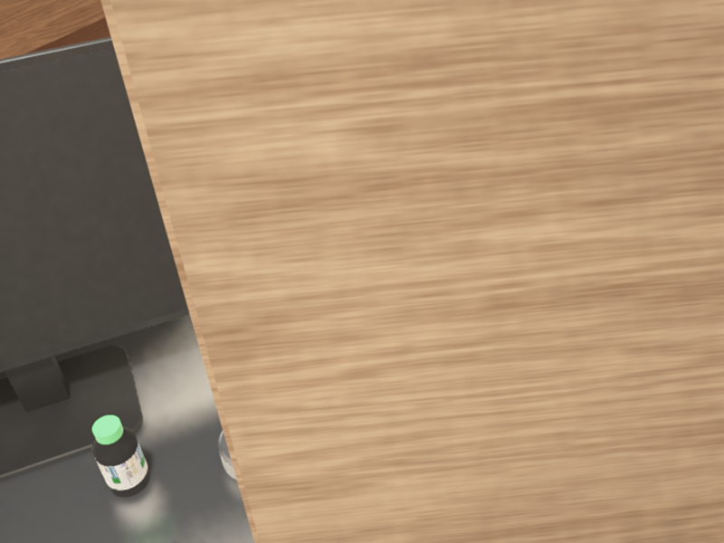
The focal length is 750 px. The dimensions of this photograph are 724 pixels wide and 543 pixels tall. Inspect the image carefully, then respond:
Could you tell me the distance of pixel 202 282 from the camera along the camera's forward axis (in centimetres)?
26.2

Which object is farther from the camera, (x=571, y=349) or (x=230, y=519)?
(x=230, y=519)

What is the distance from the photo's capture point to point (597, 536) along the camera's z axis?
0.390 meters

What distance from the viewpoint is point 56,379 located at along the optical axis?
95.8cm

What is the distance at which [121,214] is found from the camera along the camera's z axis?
847mm

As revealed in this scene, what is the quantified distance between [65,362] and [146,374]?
0.116 metres

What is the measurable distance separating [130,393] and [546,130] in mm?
857

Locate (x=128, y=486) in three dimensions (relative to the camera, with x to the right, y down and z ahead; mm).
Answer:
(-267, 246, 863)

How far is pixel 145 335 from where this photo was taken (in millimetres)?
1083

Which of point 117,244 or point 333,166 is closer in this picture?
point 333,166

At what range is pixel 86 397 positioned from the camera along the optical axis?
3.227 feet

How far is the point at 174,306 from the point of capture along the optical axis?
3.115 feet

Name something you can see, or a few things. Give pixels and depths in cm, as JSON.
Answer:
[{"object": "bottle", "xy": [119, 457], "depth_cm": 83.2}]

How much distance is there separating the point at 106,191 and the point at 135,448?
0.289 m

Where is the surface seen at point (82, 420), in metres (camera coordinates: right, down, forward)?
(-0.354, 0.189, 0.955)

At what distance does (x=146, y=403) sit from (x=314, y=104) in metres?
0.836

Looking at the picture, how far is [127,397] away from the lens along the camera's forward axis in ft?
3.213

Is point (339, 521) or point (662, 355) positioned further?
point (339, 521)
